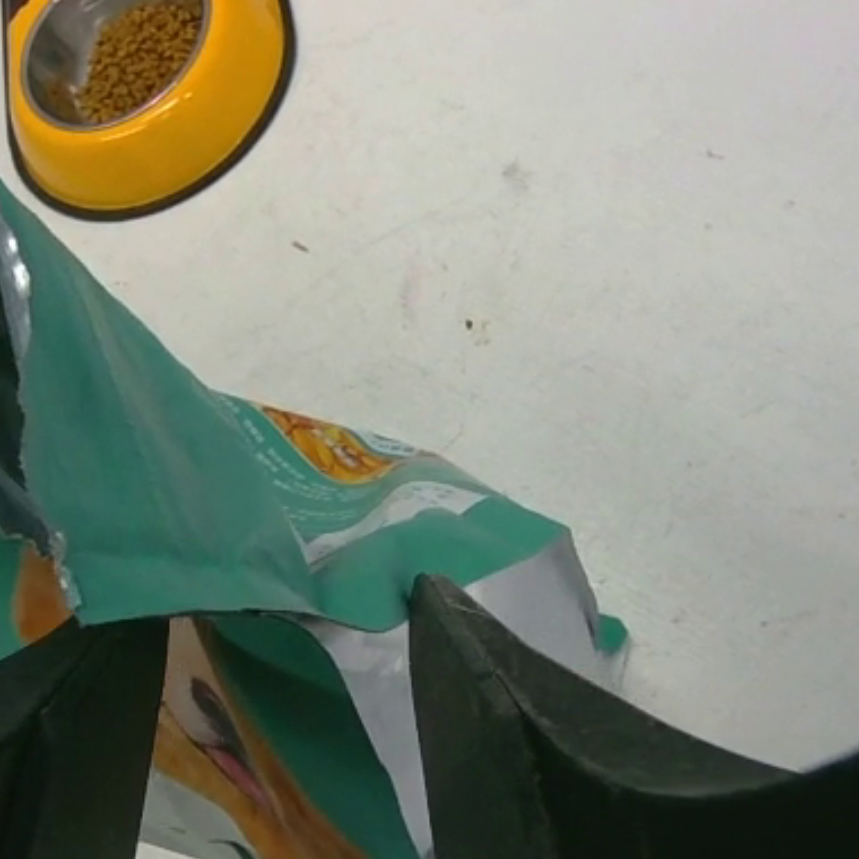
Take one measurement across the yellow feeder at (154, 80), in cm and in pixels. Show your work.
Actual size ≈ 19.2 cm
Edge pixels: (7, 80), (288, 80)
Size in pixels = 288 − 7 = 281 px
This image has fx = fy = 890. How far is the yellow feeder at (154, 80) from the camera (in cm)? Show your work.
Depth = focal length × actual size / size in pixels = 890 × 19.2 / 281 = 60.8 cm
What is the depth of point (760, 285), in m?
0.438
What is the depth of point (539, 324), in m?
0.470
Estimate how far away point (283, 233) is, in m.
0.540
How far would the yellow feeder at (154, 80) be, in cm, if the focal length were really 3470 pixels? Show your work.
Depth = focal length × actual size / size in pixels = 3470 × 19.2 / 281 = 237.1 cm
